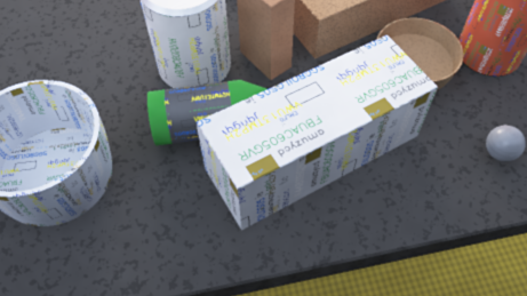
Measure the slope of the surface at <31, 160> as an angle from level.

0 deg

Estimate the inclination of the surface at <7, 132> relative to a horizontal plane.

84 deg

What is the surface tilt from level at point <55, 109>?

85 deg

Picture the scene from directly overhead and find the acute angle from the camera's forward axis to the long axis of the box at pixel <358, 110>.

61 deg

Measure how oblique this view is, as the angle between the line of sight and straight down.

32 deg

